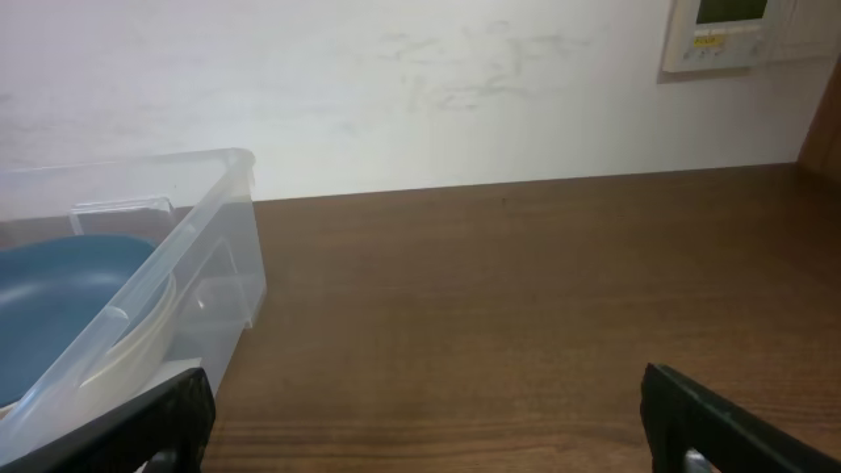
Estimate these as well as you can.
tool tip to the container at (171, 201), distance please
39 centimeters
